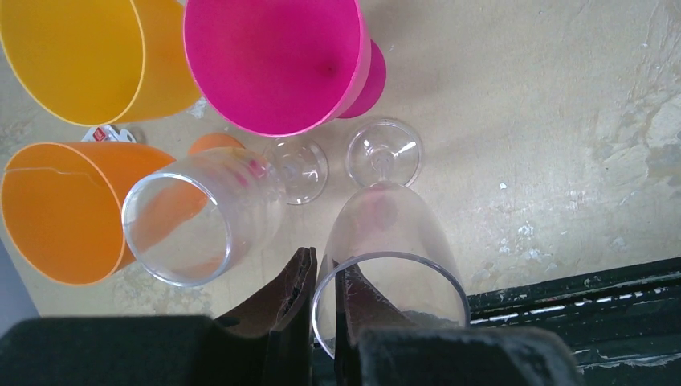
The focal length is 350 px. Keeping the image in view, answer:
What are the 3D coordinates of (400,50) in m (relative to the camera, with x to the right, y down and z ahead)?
(0.046, -0.123, 0.291)

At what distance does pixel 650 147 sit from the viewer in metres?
0.27

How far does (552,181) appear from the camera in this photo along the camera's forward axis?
29.2cm

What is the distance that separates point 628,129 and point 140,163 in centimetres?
35.9

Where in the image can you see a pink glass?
[274,65]

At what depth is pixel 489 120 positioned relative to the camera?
29.1cm

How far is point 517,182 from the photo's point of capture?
0.30 metres

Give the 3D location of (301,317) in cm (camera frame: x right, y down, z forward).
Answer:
(-1.0, 2.6, 7.5)

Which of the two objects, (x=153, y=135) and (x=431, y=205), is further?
(x=153, y=135)

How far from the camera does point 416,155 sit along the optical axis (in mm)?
309

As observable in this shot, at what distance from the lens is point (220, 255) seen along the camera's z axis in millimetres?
179

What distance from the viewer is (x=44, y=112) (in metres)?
0.37

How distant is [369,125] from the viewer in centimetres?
31.0

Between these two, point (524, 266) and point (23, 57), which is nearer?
point (23, 57)

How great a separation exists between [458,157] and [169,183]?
23.0cm

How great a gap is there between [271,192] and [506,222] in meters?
0.22

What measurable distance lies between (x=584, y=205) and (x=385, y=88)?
19.7cm

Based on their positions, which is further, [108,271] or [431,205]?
[431,205]

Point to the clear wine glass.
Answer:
[393,233]
